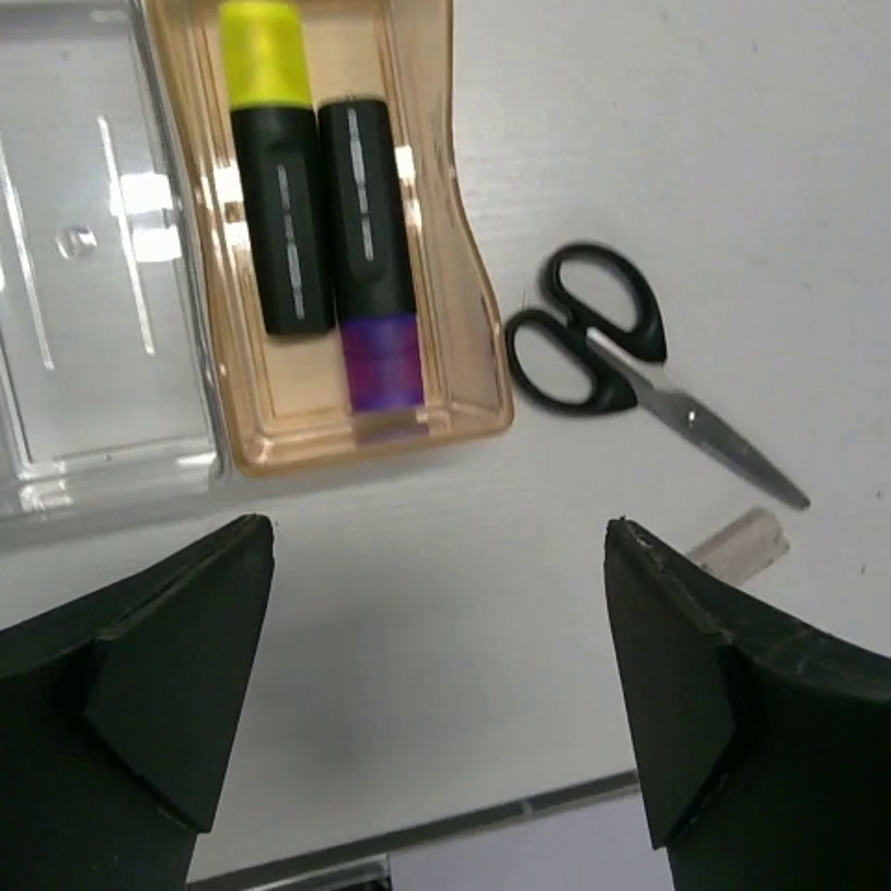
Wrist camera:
> Estimate how far from the lens the small black-handled scissors at [596, 353] is.
A. 7 inches
B. 11 inches
C. 17 inches
D. 26 inches
B. 11 inches
> If you want to line up with the purple-ended highlighter at [372, 244], is it a left or a right move?
A. right
B. left
B. left
> The yellow-ended highlighter at [277, 186] — how far ahead of the fingertips along the approach axis?
A. 9 inches
B. 5 inches
B. 5 inches
> State the distance between the gripper fingertips and the amber-tan rectangular tray at [470, 353].
A. 6 inches
B. 4 inches
B. 4 inches
> what's the forward distance to the purple-ended highlighter at [372, 244] from the fingertips along the approach axis
A. 9 inches
B. 15 inches
C. 5 inches
C. 5 inches
> Compared with the jaws, is the small black-handled scissors at [596, 353] on the left or the right?
A. right
B. left
A. right
